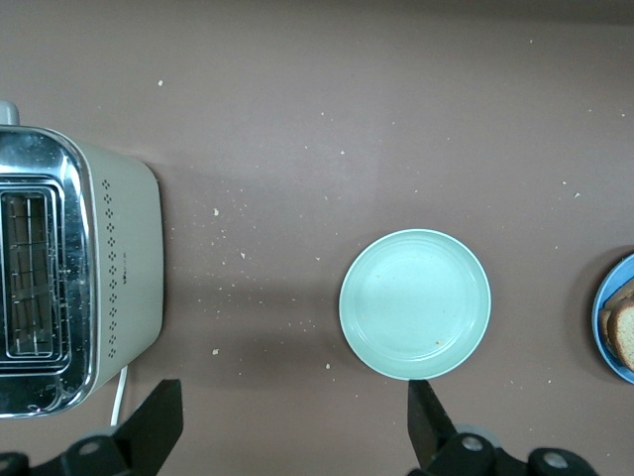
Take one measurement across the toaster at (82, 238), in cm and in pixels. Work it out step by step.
Real size ≈ 22.5 cm
Edge pixels: (82, 143), (82, 402)
Apparent size = 402 - 143 = 259 px
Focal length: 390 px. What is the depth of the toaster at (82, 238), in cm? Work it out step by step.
Distance = focal length * real size / apparent size = 390 * 22.5 / 259 = 33.9 cm
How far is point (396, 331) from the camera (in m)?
0.51
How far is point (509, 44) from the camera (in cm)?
49.9
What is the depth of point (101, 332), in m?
0.34
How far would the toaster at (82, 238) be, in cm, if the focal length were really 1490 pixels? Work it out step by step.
Distance = focal length * real size / apparent size = 1490 * 22.5 / 259 = 129.4 cm
